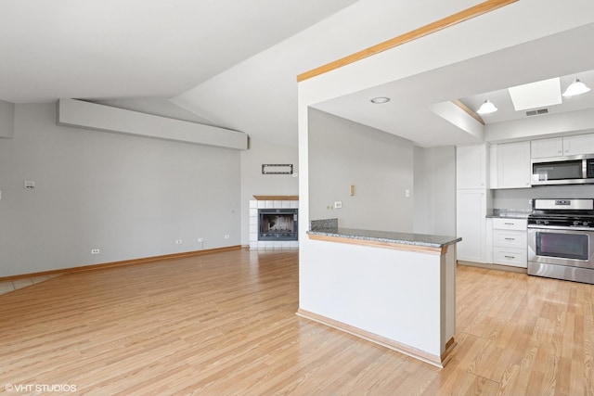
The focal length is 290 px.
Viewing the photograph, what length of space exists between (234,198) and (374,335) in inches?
204

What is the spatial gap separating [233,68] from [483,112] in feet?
11.1

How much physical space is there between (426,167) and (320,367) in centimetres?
486

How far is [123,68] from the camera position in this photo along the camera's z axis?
350cm

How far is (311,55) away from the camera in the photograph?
3.36 meters

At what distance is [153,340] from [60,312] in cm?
145

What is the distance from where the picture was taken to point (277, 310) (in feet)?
10.5

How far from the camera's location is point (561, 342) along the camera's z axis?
8.04ft

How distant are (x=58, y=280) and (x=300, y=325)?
392cm

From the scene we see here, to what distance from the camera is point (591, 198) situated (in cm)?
451

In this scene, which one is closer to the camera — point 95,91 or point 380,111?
point 380,111

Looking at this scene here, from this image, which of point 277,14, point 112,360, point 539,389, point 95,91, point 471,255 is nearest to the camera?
point 539,389

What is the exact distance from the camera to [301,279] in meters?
3.12

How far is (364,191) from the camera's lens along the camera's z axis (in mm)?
3748

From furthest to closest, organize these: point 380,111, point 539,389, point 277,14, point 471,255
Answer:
point 471,255
point 380,111
point 277,14
point 539,389

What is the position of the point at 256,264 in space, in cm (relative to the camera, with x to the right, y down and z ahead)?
(-75, 123, 542)

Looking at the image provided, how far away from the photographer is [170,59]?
345cm

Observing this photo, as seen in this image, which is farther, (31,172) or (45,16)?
(31,172)

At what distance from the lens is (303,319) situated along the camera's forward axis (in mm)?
2979

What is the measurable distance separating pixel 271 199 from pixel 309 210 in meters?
4.31

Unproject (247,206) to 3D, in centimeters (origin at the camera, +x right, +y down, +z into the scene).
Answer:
(-122, 21, 723)

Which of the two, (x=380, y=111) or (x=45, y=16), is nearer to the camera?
(x=45, y=16)

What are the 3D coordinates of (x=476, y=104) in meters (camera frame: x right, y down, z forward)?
(2.59, -1.35, 4.23)
